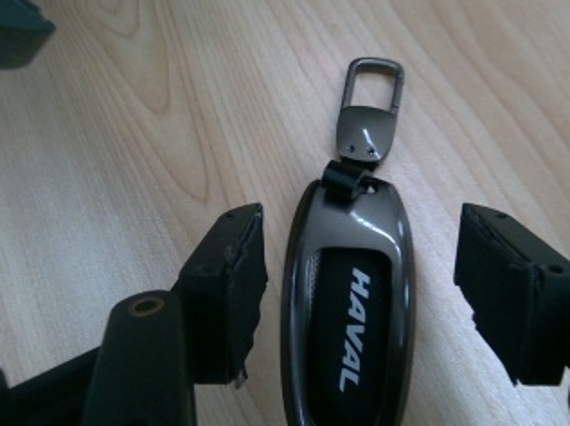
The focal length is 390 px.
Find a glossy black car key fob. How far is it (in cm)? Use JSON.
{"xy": [349, 268], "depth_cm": 12.3}
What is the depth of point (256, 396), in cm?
12.9
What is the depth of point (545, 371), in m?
0.07
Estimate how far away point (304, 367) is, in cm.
11.7
